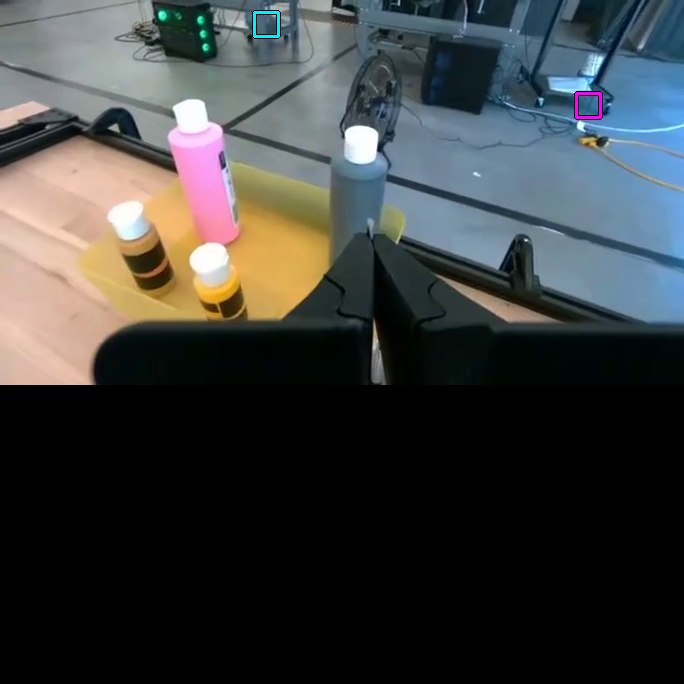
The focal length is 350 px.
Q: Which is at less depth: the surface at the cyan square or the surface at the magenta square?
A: the surface at the magenta square
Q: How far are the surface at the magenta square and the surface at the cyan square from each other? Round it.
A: 2.8 m
